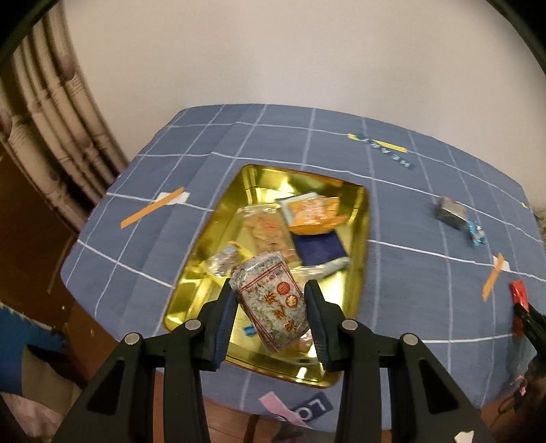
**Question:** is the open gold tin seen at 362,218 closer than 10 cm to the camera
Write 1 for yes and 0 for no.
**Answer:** 0

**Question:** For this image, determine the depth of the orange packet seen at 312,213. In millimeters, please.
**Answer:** 234 mm

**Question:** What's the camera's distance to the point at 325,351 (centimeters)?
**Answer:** 7 cm

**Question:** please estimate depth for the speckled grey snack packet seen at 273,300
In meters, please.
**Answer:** 0.11 m

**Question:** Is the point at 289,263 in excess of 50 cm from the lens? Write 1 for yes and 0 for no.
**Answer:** 0

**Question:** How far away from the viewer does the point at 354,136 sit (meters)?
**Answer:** 0.39 m

